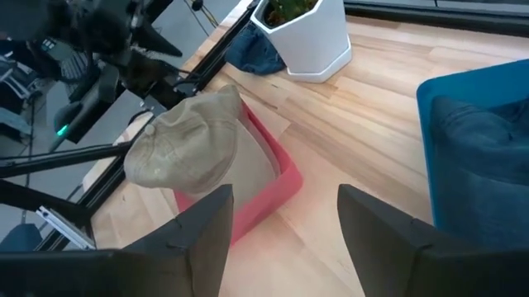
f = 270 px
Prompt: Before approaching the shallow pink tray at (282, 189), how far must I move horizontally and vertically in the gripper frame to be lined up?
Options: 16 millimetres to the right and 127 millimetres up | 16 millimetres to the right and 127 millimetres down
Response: 16 millimetres to the right and 127 millimetres down

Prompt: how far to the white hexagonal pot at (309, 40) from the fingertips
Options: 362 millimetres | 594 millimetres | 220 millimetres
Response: 362 millimetres

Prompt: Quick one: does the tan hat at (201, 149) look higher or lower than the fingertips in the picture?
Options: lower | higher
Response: higher

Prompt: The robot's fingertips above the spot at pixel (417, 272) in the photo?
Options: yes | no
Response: yes

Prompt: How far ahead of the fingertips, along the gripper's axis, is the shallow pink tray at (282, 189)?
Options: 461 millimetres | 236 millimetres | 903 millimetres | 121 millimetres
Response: 236 millimetres

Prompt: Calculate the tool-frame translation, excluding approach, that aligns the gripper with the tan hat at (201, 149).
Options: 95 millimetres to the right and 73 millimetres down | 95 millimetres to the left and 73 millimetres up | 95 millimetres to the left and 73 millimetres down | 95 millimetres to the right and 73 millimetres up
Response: 95 millimetres to the left and 73 millimetres down

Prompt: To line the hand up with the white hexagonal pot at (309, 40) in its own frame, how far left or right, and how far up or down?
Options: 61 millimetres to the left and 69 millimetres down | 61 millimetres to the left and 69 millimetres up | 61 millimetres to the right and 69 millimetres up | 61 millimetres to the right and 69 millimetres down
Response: 61 millimetres to the right and 69 millimetres up

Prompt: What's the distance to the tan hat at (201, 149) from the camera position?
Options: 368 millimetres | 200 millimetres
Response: 368 millimetres

